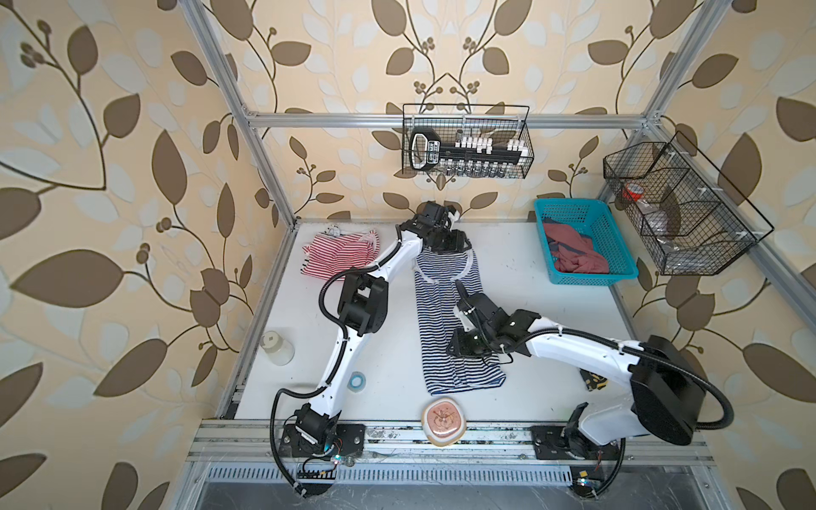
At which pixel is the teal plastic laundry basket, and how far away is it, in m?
(585, 244), 1.133 m
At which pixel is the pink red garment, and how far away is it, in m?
(567, 260), 1.058 m
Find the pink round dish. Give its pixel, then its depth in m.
(444, 421), 0.761 m
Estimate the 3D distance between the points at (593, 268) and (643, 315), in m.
0.20
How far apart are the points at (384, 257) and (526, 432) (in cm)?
56.1
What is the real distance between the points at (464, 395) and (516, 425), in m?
0.14
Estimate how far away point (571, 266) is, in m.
1.05
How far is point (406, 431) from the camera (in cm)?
78.1
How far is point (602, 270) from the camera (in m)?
1.02
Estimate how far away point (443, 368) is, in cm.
86.4
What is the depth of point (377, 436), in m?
0.77
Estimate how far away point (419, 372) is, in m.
0.86
